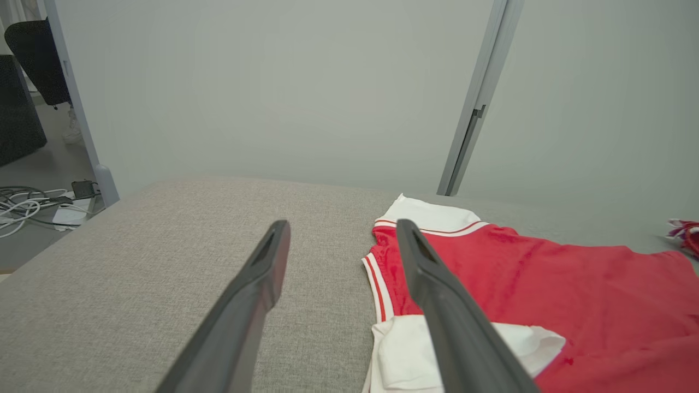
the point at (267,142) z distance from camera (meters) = 0.659
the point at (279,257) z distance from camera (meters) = 0.088
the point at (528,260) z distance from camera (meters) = 0.303
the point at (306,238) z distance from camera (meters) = 0.317
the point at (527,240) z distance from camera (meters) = 0.328
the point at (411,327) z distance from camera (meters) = 0.201
